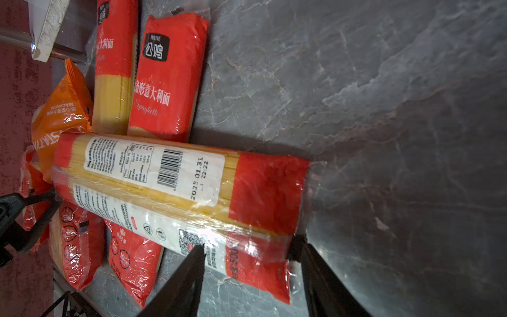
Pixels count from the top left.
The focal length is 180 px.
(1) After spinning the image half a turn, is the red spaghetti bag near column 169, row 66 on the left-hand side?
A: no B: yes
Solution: A
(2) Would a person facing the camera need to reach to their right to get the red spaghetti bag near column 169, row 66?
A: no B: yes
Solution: B
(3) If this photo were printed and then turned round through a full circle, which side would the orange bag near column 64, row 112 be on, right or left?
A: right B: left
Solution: B
